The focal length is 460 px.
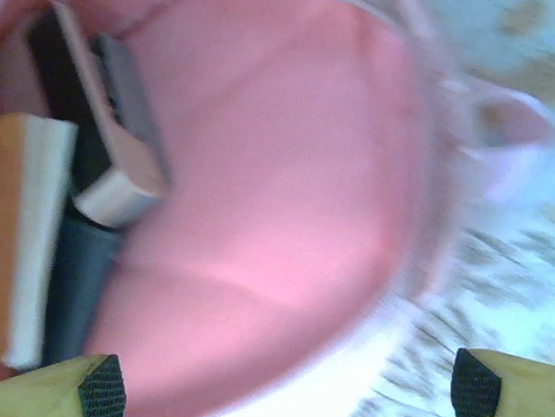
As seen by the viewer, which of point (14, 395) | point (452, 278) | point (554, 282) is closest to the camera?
point (14, 395)

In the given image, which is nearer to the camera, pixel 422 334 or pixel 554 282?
pixel 554 282

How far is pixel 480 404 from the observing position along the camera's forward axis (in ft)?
0.271

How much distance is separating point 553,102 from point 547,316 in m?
0.101

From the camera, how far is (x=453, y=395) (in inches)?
3.73

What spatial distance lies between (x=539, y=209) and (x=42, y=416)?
0.215 meters

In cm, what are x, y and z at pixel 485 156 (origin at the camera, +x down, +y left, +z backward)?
(-2.6, -10.4, -22.8)

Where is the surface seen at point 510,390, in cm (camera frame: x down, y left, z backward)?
(2.9, -3.7, -7.2)

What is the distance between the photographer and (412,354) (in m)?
0.227

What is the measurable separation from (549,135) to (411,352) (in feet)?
0.408

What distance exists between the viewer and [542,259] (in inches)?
8.11

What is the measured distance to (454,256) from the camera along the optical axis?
0.744 ft

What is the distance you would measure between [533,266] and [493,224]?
0.084 ft

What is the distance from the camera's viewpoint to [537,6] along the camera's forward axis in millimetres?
230

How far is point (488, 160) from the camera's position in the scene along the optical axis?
0.227 meters

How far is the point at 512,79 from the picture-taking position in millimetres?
229

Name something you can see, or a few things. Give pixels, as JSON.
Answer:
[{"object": "orange-covered book", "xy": [9, 236]}]
